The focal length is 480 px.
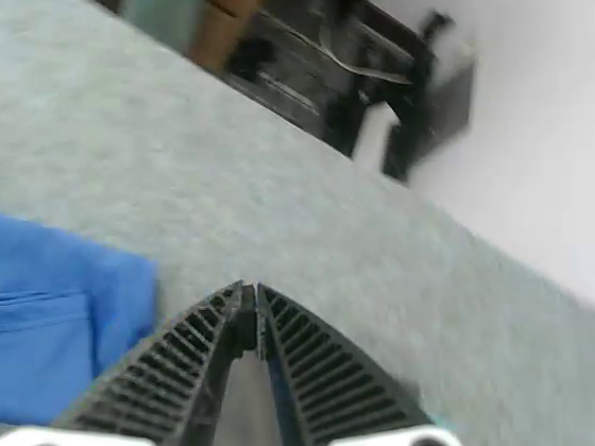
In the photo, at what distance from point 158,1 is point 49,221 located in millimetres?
884

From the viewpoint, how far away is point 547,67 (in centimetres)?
106.5

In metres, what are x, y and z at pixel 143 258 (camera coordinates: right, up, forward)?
(-0.117, -0.027, 0.366)

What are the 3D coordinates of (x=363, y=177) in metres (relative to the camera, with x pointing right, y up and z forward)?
(0.067, 0.046, 0.488)

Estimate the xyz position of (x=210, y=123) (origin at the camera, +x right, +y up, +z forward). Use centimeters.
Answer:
(-7.9, 9.0, 43.6)

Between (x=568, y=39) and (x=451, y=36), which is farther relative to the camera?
(x=451, y=36)

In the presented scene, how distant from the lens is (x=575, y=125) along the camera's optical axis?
2.941 feet

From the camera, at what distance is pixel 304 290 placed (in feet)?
1.354

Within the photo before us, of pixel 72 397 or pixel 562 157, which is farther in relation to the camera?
pixel 562 157

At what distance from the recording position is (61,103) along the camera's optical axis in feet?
1.258

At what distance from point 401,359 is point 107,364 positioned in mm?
243

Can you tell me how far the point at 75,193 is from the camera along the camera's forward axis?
1.188 ft

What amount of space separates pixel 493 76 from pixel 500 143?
0.271 metres

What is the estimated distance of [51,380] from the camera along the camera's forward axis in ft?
1.023

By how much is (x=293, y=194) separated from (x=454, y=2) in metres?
1.622

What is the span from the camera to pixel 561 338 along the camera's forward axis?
0.519 metres

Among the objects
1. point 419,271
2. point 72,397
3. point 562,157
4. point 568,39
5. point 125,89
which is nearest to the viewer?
point 72,397

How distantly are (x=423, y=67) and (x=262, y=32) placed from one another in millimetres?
576

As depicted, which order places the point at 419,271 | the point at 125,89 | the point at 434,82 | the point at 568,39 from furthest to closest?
the point at 434,82 > the point at 568,39 > the point at 419,271 > the point at 125,89

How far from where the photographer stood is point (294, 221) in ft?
1.427

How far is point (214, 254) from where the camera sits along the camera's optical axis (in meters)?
0.391

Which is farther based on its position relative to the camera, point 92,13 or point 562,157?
point 562,157

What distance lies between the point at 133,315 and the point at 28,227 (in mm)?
97
